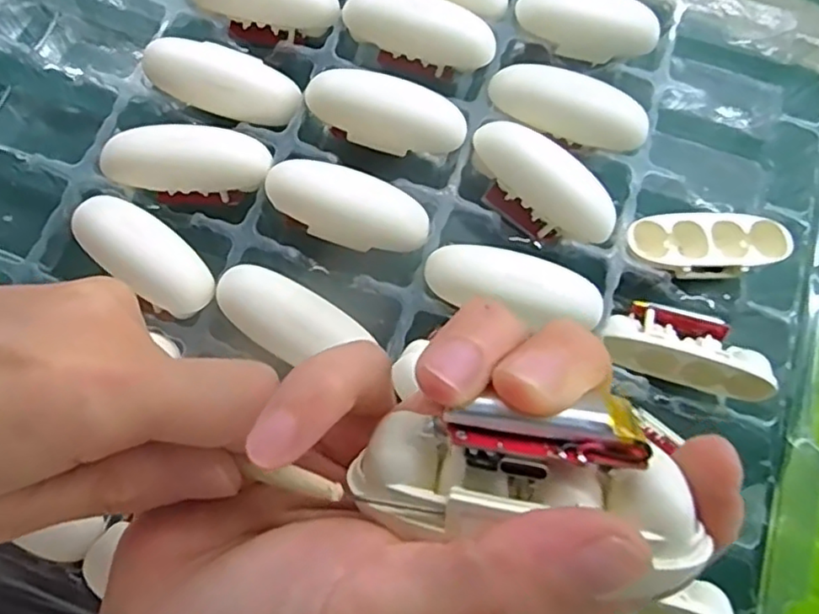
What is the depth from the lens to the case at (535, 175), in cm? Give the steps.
Opposite edges: (488, 122), (602, 243)
Physical size across the line of sight ≈ 7.0 cm
Size in pixels = √((602 − 488)² + (243 − 122)²) = 166 px
Focal length ≈ 630 px
Depth = focal length × physical size ÷ size in pixels = 630 × 7.0 ÷ 166 = 26.6 cm
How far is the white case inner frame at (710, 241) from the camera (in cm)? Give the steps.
Opposite edges: (626, 245), (793, 245)
Physical size across the line of sight ≈ 6.9 cm
Size in pixels = 793 − 626 = 167 px
Depth = focal length × physical size ÷ size in pixels = 630 × 6.9 ÷ 167 = 26.0 cm
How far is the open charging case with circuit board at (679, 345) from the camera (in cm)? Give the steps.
Opposite edges: (601, 330), (776, 381)
Physical size across the line of sight ≈ 7.1 cm
Size in pixels = √((776 − 601)² + (381 − 330)²) = 182 px
Depth = focal length × physical size ÷ size in pixels = 630 × 7.1 ÷ 182 = 24.6 cm
